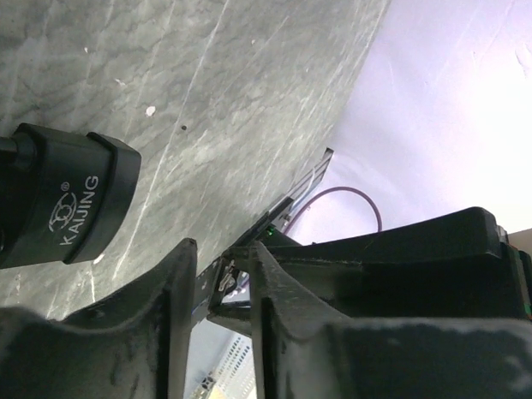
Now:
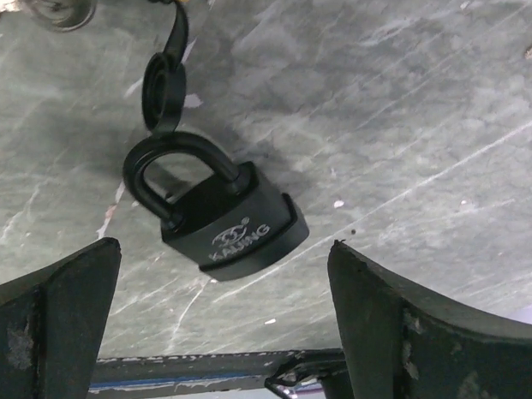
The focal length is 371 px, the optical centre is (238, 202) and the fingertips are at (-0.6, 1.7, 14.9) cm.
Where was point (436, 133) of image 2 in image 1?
out of view
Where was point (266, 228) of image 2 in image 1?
[93, 179]
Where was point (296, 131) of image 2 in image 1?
[46, 61]
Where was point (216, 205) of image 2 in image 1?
[22, 193]
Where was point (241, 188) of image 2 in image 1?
[31, 159]
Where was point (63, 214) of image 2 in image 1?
out of view
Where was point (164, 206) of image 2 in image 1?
out of view
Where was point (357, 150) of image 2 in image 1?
[126, 45]
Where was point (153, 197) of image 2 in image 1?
out of view
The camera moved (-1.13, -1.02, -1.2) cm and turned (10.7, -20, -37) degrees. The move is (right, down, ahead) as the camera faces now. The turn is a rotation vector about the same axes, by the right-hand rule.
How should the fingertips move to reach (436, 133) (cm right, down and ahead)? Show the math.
Match in image 1: out of view, so can't triangulate
Estimated depth ≈ 18.3 cm
Right of the camera ≈ 9.9 cm
Down from the camera ≈ -3.5 cm
From the fingertips = (right, down, depth) - fingertips = (9.9, -3.5, 18.3) - (-0.6, 1.7, 14.9) = (10.5, -5.2, 3.4) cm
Between the fingers? no
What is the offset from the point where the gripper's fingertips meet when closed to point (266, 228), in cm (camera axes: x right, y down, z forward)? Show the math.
Match in image 1: (93, 179)
Lens distortion: small
Without the rotation = (93, 179) rotated by (-10.7, 20, 37) degrees = (240, 206)
Parallax in x = 240 - 266 = -26 px
Pixels from centre = 240 - 238 = 2 px
Depth = (focal length * move right - pixels from centre * move ahead) / parallax = (371 * (-1.13) - 2 * (-1.2)) / (-26) = (-419.23 - (-2.4)) / (-26) = -416.83 / (-26) = 16.0 cm
Right of the camera = (x - centre x) * depth / focal length = (266 - 238) * 16.0 / 371 = 1.2 cm
Down from the camera = (y - centre y) * depth / focal length = (228 - 202) * 16.0 / 371 = 1.1 cm
From the fingertips = (right, down, depth) - fingertips = (1.2, 1.1, 16.0) - (-0.6, 1.7, 14.9) = (1.8, -0.6, 1.1) cm
Between the fingers? maybe
